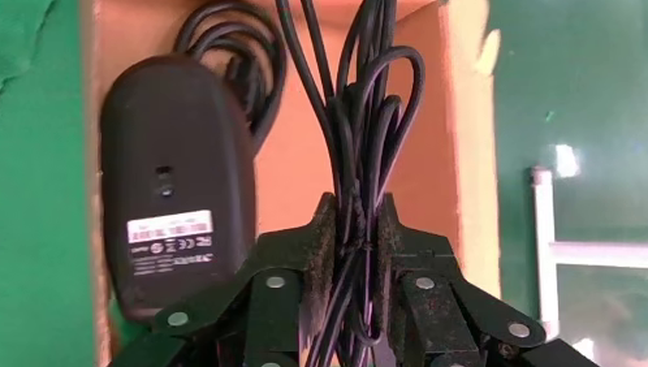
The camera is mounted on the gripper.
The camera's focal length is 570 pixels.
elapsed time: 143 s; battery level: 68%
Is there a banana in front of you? No
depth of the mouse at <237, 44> 26.6 cm.
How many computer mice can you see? One
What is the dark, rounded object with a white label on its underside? A computer mouse
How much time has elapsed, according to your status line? 143 s
